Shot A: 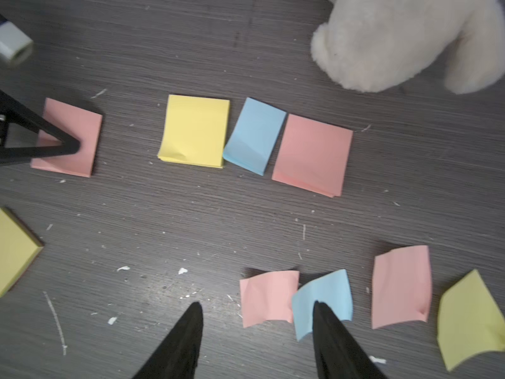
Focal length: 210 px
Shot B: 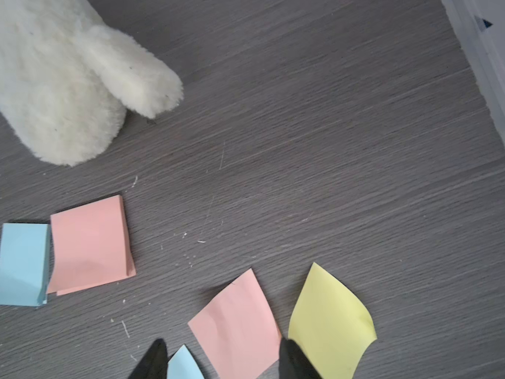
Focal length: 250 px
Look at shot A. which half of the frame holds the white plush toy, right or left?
right

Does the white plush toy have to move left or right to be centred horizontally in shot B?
right

